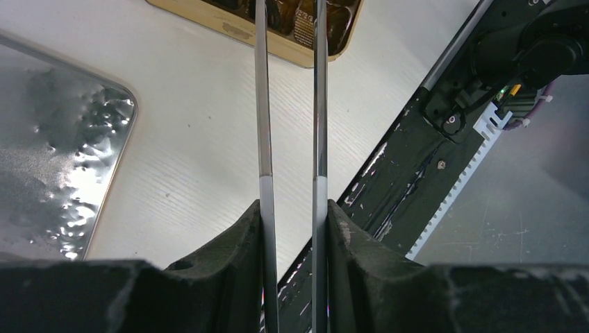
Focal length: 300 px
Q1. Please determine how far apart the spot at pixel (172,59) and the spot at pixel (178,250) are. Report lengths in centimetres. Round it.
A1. ~18 cm

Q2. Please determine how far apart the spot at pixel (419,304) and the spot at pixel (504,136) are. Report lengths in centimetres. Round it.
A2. ~43 cm

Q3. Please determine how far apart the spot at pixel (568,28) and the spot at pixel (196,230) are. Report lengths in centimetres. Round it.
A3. ~36 cm

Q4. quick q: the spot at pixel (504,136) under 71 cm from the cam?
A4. Yes

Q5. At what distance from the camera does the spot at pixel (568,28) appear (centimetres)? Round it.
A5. 23 cm from the camera.

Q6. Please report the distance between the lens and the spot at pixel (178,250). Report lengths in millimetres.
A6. Its depth is about 297 mm.

